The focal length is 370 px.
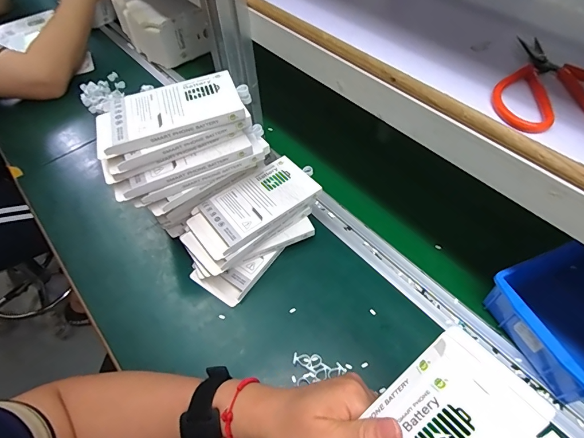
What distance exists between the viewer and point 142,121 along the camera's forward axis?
1.225 ft

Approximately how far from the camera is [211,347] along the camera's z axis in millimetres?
412

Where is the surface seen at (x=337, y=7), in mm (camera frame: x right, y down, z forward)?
(68, -320, 560)

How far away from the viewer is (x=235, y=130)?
1.287ft

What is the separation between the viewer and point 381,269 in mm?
466

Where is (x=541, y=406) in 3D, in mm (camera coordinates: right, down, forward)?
(154, 115, 228)

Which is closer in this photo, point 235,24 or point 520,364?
point 520,364

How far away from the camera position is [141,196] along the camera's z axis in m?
0.388

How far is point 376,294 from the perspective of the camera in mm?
438

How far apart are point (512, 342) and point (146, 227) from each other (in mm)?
470

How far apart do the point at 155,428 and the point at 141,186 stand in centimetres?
22.5

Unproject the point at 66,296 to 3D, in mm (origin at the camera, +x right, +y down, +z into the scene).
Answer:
(-678, 231, 1111)

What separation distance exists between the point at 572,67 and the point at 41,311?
128.5 cm

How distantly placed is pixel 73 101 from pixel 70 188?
222 mm

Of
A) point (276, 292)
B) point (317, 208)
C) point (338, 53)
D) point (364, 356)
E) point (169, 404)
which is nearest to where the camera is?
point (169, 404)

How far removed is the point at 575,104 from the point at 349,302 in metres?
0.282

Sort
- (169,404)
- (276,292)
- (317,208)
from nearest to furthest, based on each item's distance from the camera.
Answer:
(169,404)
(276,292)
(317,208)

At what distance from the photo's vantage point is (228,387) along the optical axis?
31.2cm

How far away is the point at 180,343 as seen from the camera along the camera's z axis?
417 millimetres

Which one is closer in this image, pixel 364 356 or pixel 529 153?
pixel 529 153

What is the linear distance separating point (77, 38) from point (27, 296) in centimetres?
92.5

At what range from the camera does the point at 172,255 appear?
1.592 feet

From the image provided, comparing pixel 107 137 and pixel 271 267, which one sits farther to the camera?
pixel 271 267
